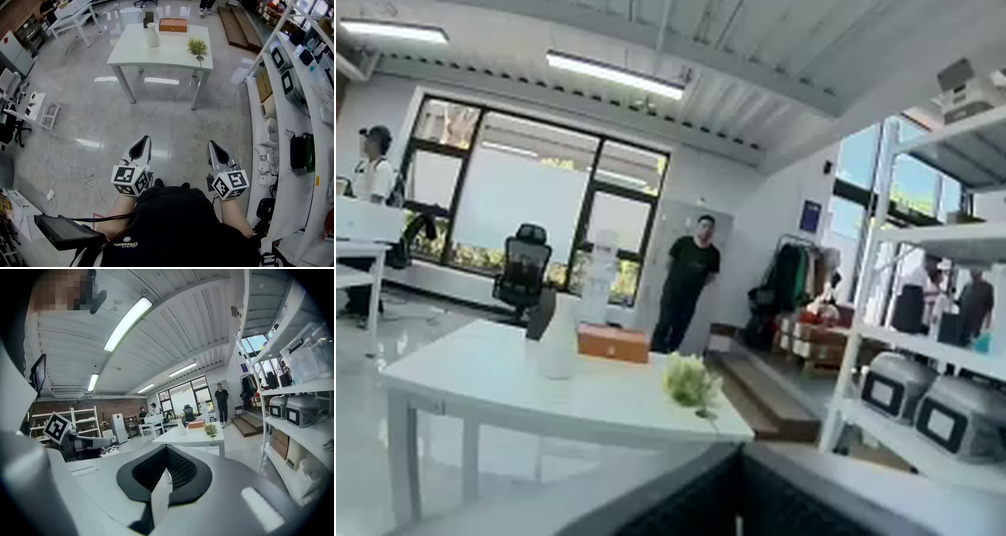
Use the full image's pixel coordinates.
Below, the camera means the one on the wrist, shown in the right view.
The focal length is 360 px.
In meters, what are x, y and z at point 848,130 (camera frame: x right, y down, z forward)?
(1.572, -1.257, 2.843)

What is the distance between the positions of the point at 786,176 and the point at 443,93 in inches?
188.99

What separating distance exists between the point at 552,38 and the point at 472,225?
259.8cm

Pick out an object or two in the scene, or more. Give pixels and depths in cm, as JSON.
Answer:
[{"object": "vase", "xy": [557, 336], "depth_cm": 84.7}]

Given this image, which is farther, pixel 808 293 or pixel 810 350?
pixel 808 293

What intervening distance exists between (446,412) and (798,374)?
3.17 m

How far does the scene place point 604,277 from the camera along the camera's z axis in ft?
13.28

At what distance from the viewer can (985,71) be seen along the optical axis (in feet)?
4.91

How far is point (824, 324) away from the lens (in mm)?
3823

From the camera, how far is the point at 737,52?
2.59 m

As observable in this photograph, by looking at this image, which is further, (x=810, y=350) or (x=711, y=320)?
(x=711, y=320)

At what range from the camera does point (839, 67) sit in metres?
2.34

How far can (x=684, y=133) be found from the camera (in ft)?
14.53

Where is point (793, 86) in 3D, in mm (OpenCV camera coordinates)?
(994, -1540, 2670)

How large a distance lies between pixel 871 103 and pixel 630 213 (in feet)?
10.59

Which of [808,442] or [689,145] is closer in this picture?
[808,442]

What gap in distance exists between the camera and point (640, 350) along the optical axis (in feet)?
3.68

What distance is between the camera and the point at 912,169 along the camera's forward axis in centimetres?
506.0
